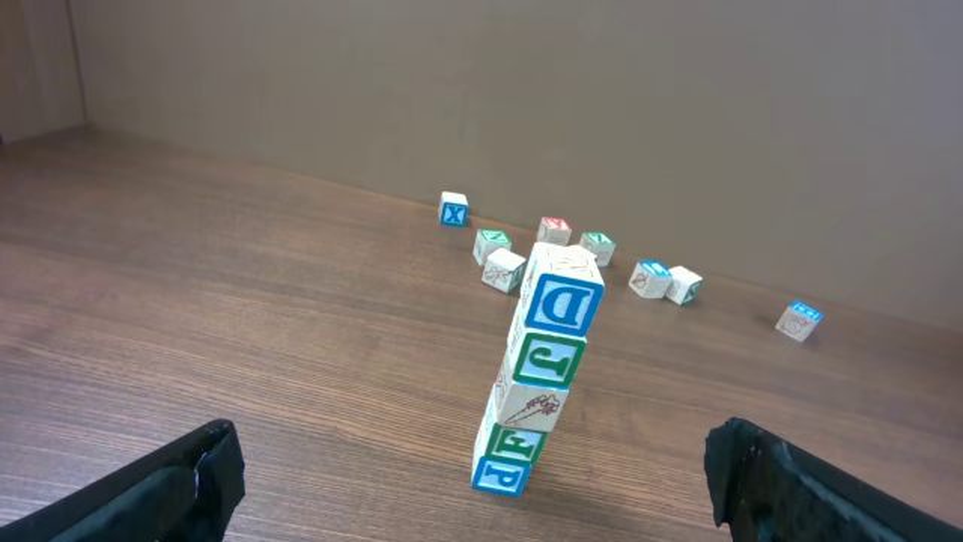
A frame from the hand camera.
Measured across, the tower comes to 35 mm.
